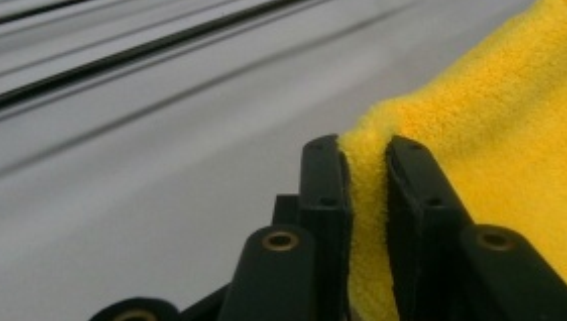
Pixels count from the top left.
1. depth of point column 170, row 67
approximately 0.173 meters
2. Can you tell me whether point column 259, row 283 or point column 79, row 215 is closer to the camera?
point column 259, row 283
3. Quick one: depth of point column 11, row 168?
approximately 0.144 meters
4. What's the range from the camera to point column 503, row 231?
approximately 0.068 meters
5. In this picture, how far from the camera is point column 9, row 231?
approximately 0.134 meters
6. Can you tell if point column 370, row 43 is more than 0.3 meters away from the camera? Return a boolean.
false
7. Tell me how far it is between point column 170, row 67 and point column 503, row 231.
approximately 0.140 meters
